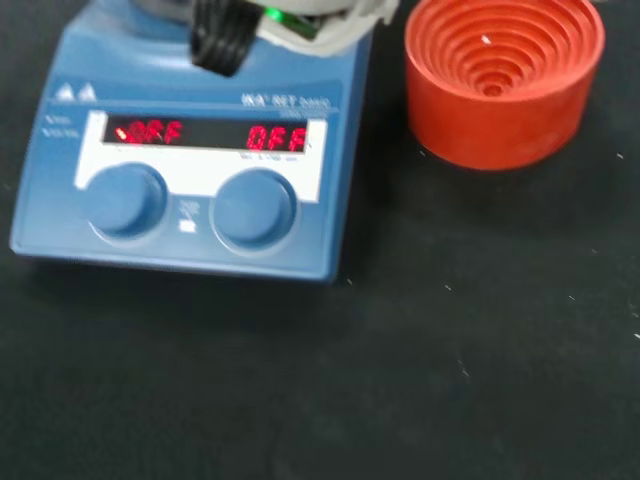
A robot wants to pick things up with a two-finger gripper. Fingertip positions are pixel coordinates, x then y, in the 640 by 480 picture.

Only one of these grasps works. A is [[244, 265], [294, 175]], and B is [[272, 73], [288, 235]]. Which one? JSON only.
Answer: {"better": "A", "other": "slips"}

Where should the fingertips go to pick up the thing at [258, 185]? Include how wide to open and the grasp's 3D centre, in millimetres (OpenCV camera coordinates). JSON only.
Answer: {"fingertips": [[206, 253], [300, 167]], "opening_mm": 56, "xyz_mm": [-30, -14, 269]}

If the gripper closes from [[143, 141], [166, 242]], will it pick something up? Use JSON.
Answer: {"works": false, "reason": "slips"}

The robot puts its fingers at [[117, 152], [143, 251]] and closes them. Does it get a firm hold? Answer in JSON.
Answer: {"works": true}

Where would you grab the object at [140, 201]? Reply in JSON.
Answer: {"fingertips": [[95, 152], [153, 259]]}

